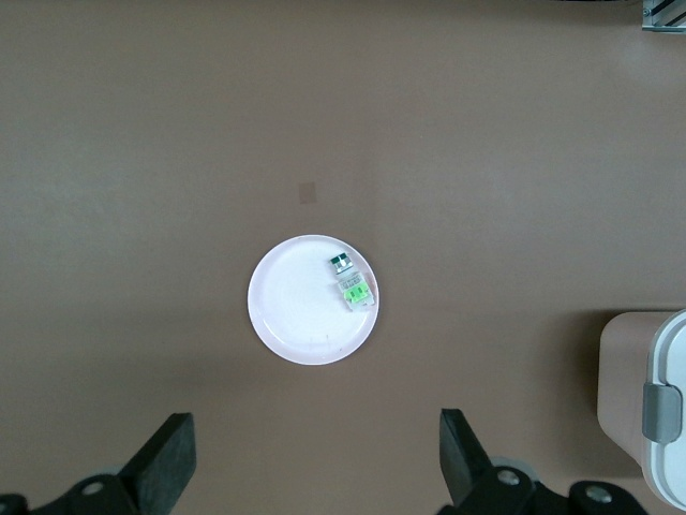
What is the depth value of point (597, 241)?
Approx. 61.5 cm
What is the depth value of point (230, 200)?
Approx. 59.4 cm
What is the depth value of point (405, 483)?
Approx. 62.1 cm
What is the depth value of point (345, 401)?
Approx. 61.3 cm
What is the depth value of point (84, 211)?
Approx. 58.7 cm
What is the depth value of point (176, 294)?
Approx. 59.8 cm
So how far away from us is point (296, 420) in this picture?
Approx. 61.2 cm
